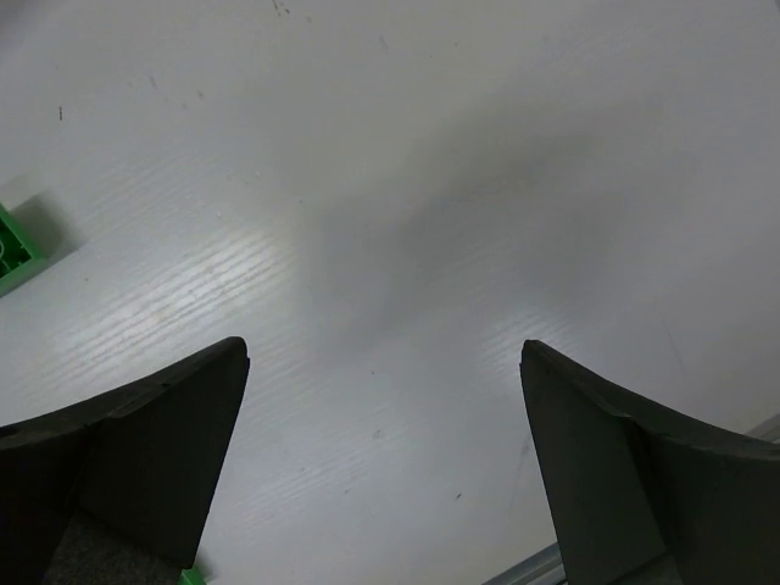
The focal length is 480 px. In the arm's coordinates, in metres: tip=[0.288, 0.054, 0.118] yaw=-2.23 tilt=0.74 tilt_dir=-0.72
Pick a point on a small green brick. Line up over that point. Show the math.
Small green brick: pixel (22, 261)
Spot straight below the gripper: (379, 298)
Offset right in the image ≈ -0.169 m
Offset up in the image ≈ 0.021 m
Image right, in the arm's axes = (cos(yaw), sin(yaw)) = (cos(-2.23), sin(-2.23)) = (-0.612, -0.790)
Image up, in the arm's axes = (-sin(yaw), cos(yaw)) = (0.790, -0.612)
Move = offset right · image right + offset up · image up = -0.169 · (-0.612, -0.790) + 0.021 · (0.790, -0.612) = (0.120, 0.121) m
New position = tip + move = (0.288, 0.054) + (0.120, 0.121) = (0.408, 0.175) m
Distance to move = √(0.120² + 0.121²) = 0.170 m
Lined up before moving (within 0.02 m)? 0.170 ≥ 0.02, so no
